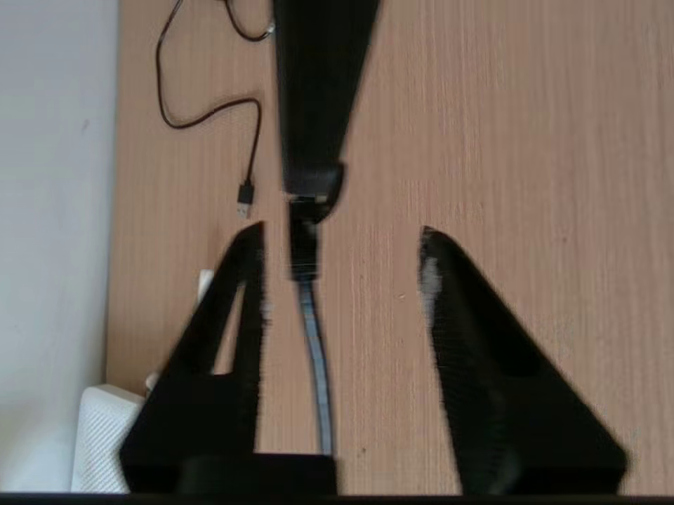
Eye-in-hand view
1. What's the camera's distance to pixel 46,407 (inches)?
16 in
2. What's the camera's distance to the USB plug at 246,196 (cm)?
38 cm
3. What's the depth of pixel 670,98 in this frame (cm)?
26 cm
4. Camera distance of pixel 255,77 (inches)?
16 in
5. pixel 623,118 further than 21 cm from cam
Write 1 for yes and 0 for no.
1
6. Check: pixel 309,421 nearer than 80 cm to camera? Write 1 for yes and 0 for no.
1
